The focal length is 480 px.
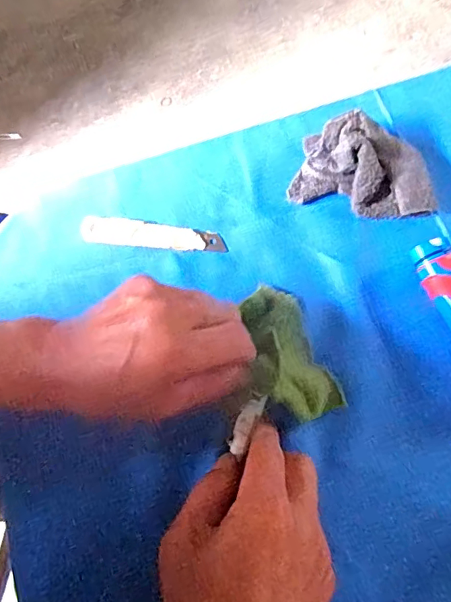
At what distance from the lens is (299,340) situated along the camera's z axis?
33.9 cm

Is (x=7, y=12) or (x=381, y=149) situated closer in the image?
(x=381, y=149)

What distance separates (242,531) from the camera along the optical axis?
0.791 feet

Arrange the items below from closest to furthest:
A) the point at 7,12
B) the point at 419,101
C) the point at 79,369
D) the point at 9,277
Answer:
the point at 79,369, the point at 9,277, the point at 419,101, the point at 7,12

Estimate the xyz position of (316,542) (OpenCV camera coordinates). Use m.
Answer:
(0.048, 0.128, 0.254)

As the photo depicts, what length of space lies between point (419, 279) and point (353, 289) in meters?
0.05

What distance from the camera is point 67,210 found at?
1.332ft

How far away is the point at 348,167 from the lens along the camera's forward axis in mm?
393

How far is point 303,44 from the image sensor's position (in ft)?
4.34

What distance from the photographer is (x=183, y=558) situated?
24.3cm

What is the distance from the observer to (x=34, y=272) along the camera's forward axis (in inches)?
15.18

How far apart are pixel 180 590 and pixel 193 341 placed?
12.5 centimetres

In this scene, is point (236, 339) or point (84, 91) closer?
point (236, 339)

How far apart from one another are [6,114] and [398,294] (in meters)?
1.24

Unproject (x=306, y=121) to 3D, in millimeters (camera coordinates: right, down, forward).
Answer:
(74, -163, 437)

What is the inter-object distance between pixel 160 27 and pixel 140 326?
1459 millimetres

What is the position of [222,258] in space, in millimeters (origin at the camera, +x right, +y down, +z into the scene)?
(-2, -35, 391)

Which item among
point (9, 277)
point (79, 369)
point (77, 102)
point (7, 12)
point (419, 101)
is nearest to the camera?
point (79, 369)

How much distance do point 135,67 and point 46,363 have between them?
1258 mm

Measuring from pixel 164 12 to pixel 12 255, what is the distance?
1.39 m

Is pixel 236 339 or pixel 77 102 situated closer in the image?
pixel 236 339

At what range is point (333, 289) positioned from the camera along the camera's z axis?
1.244ft

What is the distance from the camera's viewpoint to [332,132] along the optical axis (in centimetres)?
39.6
